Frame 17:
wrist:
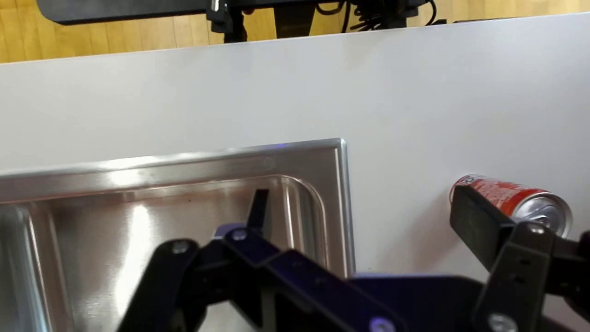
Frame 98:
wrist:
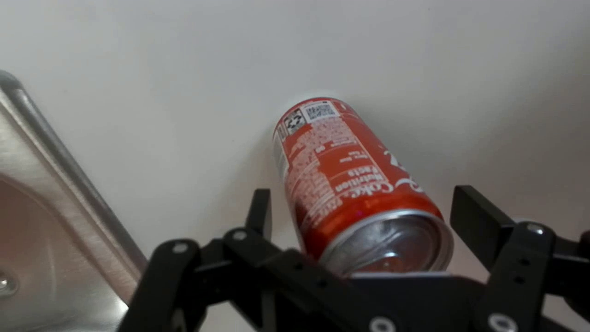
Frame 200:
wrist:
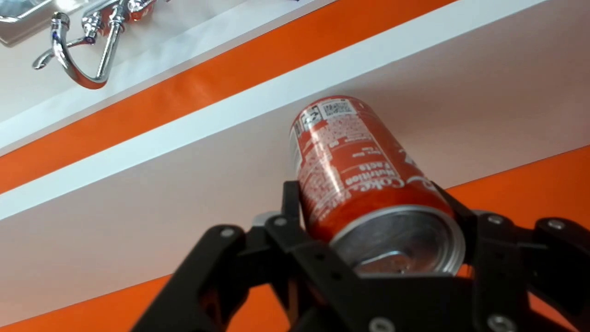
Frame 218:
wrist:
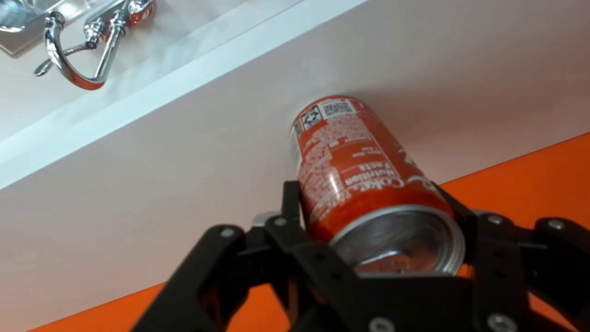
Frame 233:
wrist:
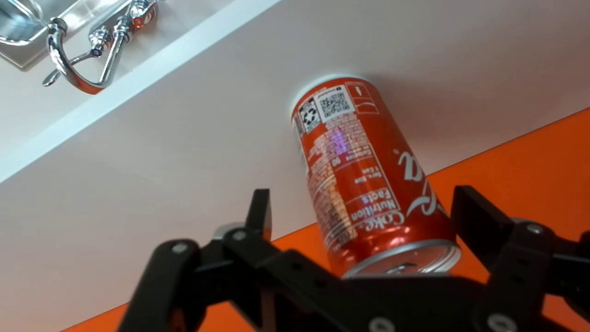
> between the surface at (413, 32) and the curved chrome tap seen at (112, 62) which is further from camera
curved chrome tap seen at (112, 62)
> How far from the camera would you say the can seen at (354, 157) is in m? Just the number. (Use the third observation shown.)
0.135
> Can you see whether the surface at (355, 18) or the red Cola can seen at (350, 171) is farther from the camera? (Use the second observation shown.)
surface at (355, 18)
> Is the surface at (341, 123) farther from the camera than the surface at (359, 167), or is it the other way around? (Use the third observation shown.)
surface at (341, 123)
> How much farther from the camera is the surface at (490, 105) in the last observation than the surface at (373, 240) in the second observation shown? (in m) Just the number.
0.114
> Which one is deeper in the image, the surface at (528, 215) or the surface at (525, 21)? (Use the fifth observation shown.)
surface at (528, 215)
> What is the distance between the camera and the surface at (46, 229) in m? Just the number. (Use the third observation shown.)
0.274
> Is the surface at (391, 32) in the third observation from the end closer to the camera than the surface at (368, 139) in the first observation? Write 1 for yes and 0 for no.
1
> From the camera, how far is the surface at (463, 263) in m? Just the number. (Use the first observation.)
0.393
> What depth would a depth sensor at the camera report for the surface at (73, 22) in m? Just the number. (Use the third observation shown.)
0.648
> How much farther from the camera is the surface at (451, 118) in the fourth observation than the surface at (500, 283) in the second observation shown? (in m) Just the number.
0.144
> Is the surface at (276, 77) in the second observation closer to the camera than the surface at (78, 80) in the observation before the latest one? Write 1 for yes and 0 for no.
1
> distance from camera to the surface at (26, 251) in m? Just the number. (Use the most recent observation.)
0.263
